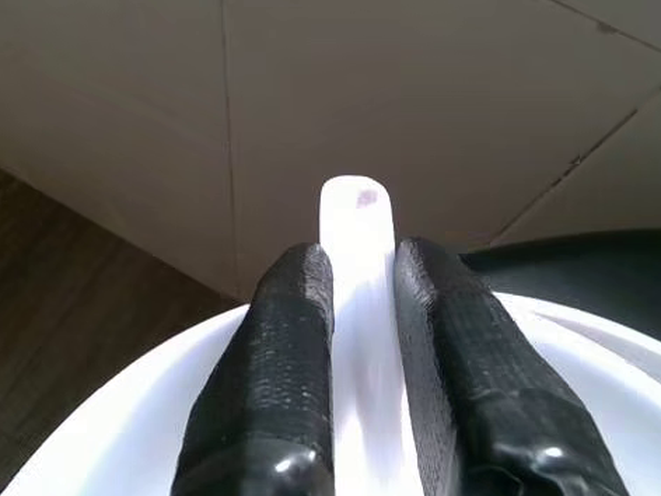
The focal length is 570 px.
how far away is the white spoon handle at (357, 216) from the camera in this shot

Close to 11.8 cm.

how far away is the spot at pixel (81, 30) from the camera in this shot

Close to 39.5 cm.

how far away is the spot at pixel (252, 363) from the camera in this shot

Close to 6.4 cm.

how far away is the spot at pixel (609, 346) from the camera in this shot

Close to 14.1 cm.

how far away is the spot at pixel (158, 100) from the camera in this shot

Close to 43.0 cm.

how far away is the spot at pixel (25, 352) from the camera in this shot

Close to 82.2 cm.

